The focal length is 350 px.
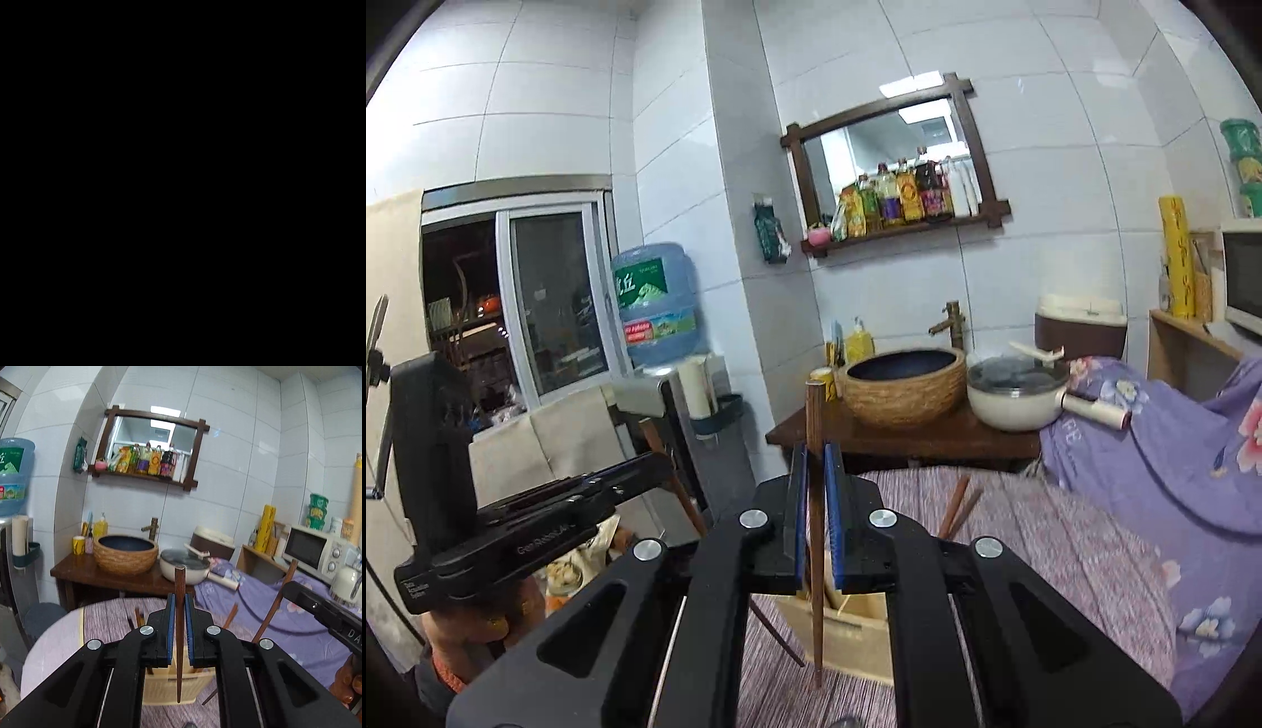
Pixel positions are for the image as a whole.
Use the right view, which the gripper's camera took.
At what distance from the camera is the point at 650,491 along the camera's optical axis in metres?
1.150

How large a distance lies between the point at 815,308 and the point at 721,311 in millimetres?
413

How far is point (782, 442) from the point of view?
103.7 centimetres

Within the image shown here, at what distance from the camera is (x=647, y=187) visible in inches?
45.41

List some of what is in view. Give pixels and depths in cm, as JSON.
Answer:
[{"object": "basket", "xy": [859, 633], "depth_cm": 23.0}]

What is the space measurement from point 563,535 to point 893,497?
23.92 inches

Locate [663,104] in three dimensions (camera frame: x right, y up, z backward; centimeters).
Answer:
(-60.6, 103.3, -100.1)

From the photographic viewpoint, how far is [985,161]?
88.4cm

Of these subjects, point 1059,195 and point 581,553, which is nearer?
point 581,553

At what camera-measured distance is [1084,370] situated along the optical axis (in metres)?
0.668

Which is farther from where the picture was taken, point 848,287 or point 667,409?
point 848,287

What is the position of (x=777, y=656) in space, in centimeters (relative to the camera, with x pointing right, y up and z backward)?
(-4.4, -37.1, -31.3)

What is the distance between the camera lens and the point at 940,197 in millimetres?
925

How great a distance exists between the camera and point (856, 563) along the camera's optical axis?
67mm

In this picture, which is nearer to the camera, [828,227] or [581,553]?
[581,553]

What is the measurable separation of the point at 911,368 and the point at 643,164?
4.381 ft

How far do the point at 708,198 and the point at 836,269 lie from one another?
1.809ft

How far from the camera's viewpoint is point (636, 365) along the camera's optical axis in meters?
1.210
